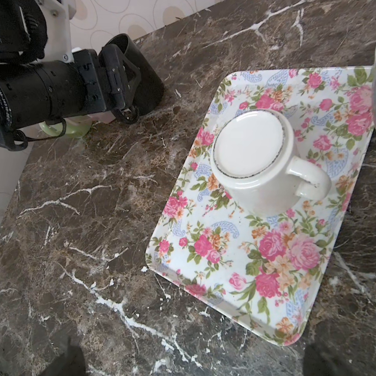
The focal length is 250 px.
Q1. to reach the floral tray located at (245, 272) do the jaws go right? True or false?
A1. true

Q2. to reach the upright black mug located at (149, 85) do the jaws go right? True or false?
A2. false

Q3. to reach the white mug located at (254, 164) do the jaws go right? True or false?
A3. true

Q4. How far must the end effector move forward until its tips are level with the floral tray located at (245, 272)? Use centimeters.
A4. 16.2 cm.

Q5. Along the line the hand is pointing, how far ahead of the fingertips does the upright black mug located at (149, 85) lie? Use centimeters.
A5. Estimated 42.8 cm.

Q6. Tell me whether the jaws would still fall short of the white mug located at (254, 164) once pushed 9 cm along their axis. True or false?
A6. true

